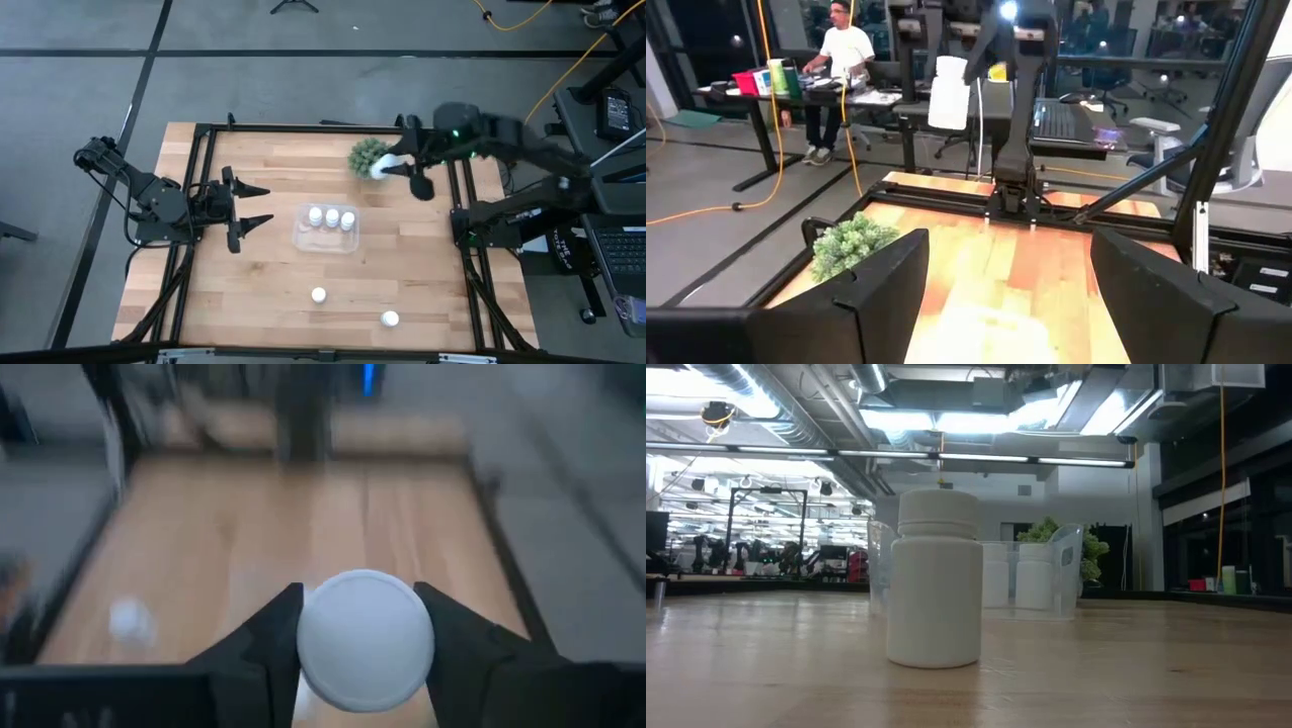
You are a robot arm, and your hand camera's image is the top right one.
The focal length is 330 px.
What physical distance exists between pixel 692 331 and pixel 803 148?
4100 mm

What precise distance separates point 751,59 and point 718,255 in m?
3.367

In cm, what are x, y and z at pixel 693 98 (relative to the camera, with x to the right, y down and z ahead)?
(-394.2, -124.7, 457.8)

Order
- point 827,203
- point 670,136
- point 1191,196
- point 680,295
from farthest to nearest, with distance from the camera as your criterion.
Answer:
point 670,136
point 827,203
point 680,295
point 1191,196

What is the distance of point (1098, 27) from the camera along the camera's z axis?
3413mm

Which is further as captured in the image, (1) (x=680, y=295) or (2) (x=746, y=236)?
(2) (x=746, y=236)

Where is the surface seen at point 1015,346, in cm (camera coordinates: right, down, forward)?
(6.4, 24.1, 48.5)

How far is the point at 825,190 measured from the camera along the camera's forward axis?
9.283 ft

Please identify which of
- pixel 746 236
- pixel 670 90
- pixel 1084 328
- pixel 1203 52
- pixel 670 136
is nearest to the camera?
pixel 1084 328

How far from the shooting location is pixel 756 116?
116.97 inches

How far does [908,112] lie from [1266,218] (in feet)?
8.326

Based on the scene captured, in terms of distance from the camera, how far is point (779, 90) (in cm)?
232.5

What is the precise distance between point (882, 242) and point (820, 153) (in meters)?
3.239

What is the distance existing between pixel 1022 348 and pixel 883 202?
0.527m

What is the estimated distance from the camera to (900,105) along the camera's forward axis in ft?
3.891

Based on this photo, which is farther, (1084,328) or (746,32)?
(746,32)

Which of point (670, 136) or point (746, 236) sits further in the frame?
point (670, 136)

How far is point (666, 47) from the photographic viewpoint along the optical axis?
4.290 metres

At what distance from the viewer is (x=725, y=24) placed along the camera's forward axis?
412.8 cm

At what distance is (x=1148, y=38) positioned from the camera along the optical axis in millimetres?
3359

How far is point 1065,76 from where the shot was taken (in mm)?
3627

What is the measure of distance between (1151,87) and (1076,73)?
0.811 meters

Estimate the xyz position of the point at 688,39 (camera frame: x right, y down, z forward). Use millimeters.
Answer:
(-3722, -1926, 4251)
